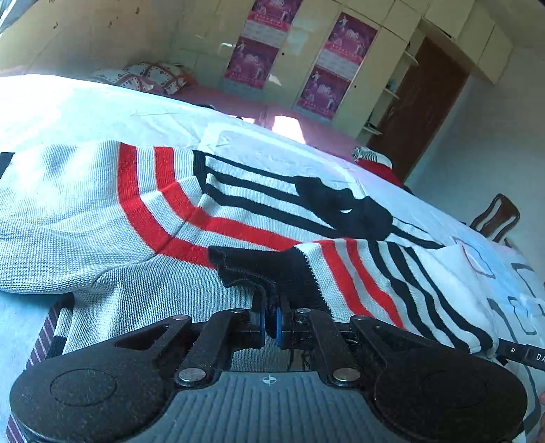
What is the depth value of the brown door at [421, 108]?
2.76 m, roughly.

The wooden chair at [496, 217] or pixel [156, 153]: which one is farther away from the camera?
The wooden chair at [496, 217], by depth.

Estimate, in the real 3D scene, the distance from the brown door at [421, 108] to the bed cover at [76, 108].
My estimate is 3.55 m.

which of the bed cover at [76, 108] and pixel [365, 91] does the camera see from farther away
Pixel [365, 91] is further.

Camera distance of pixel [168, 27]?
Maybe 1.68 m.

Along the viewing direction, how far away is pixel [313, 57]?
It's about 2.12 m away.

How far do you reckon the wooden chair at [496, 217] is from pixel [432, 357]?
Somewhere around 2.80 m.

